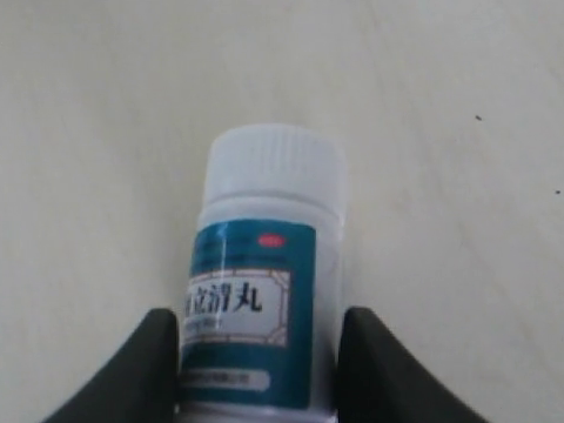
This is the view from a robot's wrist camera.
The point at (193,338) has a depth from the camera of 109 millimetres.
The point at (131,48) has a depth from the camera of 203 millimetres.
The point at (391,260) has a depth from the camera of 155 millimetres.
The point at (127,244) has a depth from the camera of 173 millimetres.
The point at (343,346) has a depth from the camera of 112 millimetres.
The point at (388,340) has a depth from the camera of 103 millimetres.
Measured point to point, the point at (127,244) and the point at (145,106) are 49 millimetres apart.
